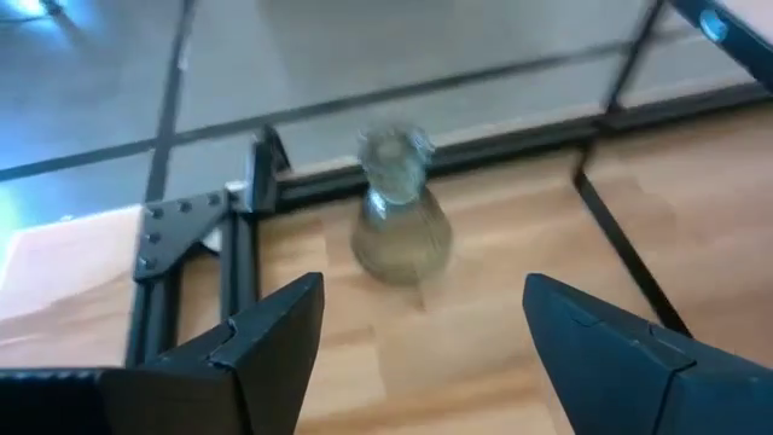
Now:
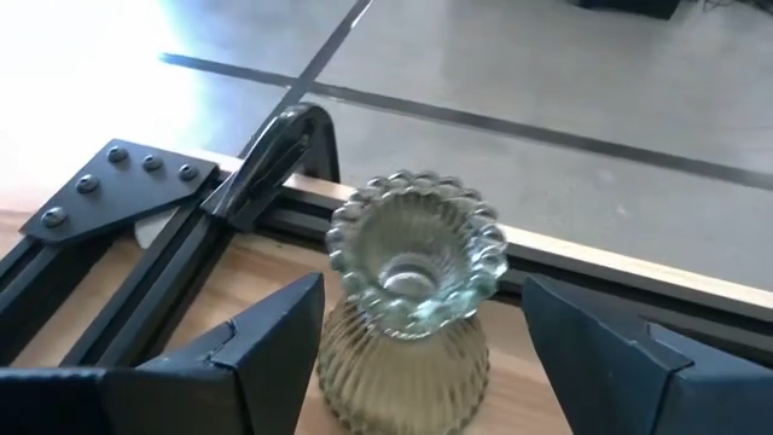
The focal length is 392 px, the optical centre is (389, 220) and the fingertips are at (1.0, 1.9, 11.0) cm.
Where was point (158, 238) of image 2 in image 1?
[223, 241]
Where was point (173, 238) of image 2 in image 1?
[233, 237]
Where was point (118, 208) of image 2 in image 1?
[183, 239]
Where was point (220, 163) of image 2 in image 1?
[227, 186]
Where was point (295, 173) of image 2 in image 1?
[271, 172]
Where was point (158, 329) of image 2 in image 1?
[256, 294]
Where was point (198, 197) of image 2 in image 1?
[228, 209]
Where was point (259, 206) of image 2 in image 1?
[271, 193]
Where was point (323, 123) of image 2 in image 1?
[273, 135]
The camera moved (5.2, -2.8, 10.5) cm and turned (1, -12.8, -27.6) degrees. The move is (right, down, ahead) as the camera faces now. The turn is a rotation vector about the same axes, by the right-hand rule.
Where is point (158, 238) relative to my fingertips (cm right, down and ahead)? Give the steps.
Same point in image 1: (223, 241)
Lens distortion: small
Without the rotation = (223, 241) rotated by (-1, 12.8, 27.6) degrees = (323, 192)
Disparity in x = 323 - 158 = 165 px
Pixels from centre = 323 - 389 = -66 px
Depth = (focal length × move right - pixels from centre × move ahead) / disparity = (392 × 5.2 - (-66) × 10.5) / 165 = (2038.4 - (-693)) / 165 = 2731.4 / 165 = 16.6 cm
Right of the camera = (x - centre x) × depth / focal length = (158 - 389) × 16.6 / 392 = -9.8 cm
Down from the camera = (y - centre y) × depth / focal length = (238 - 220) × 16.6 / 392 = 0.8 cm
From the fingertips = (right, down, depth) - fingertips = (-9.8, 0.8, 16.6) - (1.0, 1.9, 11.0) = (-10.8, -1.1, 5.6) cm
Is that point where the fingertips would close? no
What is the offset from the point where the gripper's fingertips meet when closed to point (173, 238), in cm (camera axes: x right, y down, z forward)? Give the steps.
Same point in image 1: (233, 237)
Lens distortion: small
Without the rotation = (233, 237) rotated by (-1, 12.8, 27.6) degrees = (332, 193)
Disparity in x = 332 - 173 = 159 px
Pixels from centre = 332 - 389 = -57 px
Depth = (focal length × move right - pixels from centre × move ahead) / disparity = (392 × 5.2 - (-57) × 10.5) / 159 = (2038.4 - (-598.5)) / 159 = 2636.9 / 159 = 16.6 cm
Right of the camera ≈ -9.3 cm
Down from the camera ≈ 0.8 cm
From the fingertips = (right, down, depth) - fingertips = (-9.3, 0.8, 16.6) - (1.0, 1.9, 11.0) = (-10.3, -1.1, 5.6) cm
Is that point where the fingertips would close? no
